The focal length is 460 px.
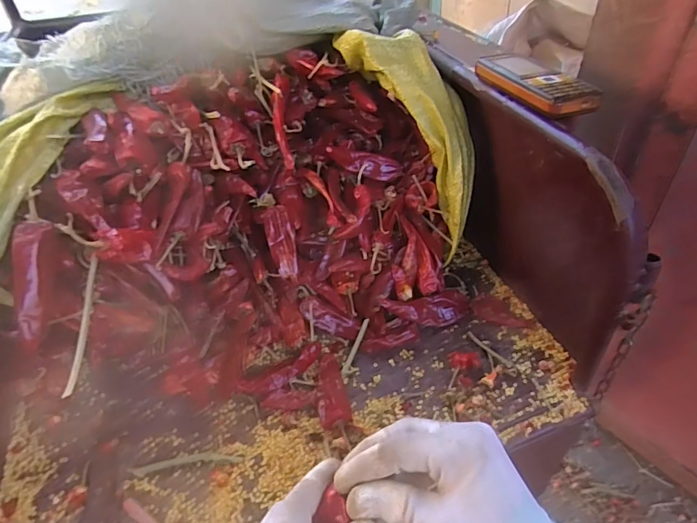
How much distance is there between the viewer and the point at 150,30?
504 millimetres

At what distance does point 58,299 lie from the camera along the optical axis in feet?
1.437

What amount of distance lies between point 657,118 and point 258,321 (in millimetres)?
541

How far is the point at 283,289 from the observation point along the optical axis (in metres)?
0.518

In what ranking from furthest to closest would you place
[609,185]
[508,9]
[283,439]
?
[508,9] → [283,439] → [609,185]

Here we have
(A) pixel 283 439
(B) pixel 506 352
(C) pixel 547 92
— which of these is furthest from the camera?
(B) pixel 506 352

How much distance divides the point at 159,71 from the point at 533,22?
2.950ft

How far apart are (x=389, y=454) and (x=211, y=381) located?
25.7 centimetres

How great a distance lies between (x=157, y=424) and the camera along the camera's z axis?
0.458 metres

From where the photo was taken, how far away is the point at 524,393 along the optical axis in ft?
1.450

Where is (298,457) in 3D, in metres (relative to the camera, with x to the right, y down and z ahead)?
(-0.044, 0.175, 0.415)

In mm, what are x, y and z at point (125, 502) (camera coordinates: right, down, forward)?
(-182, 198, 396)

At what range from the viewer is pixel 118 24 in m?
0.502

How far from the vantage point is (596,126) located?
0.671m

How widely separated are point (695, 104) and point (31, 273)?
0.696 m

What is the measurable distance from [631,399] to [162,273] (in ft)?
2.531

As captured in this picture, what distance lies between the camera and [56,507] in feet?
1.327

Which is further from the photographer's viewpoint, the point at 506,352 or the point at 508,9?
the point at 508,9

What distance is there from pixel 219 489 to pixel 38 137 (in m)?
0.351

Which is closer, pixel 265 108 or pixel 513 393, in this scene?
pixel 513 393

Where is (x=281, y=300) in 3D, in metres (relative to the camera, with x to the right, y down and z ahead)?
(-0.072, 0.042, 0.511)

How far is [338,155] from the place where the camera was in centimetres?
52.9

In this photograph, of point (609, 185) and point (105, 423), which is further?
point (105, 423)
